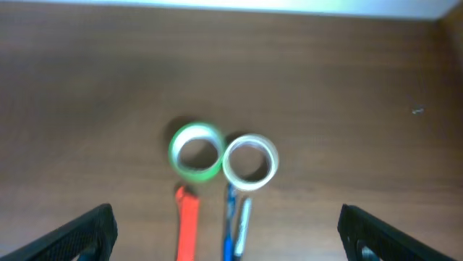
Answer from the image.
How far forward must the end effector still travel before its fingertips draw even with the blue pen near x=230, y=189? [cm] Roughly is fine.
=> 26cm
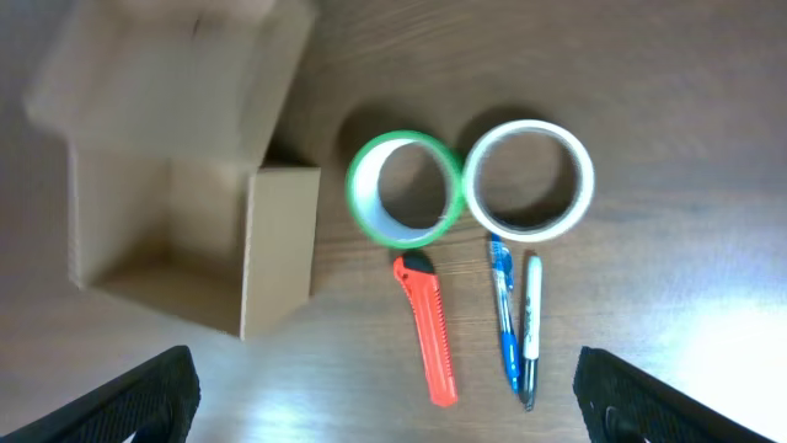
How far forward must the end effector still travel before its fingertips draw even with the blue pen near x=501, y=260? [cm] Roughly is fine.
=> 22cm
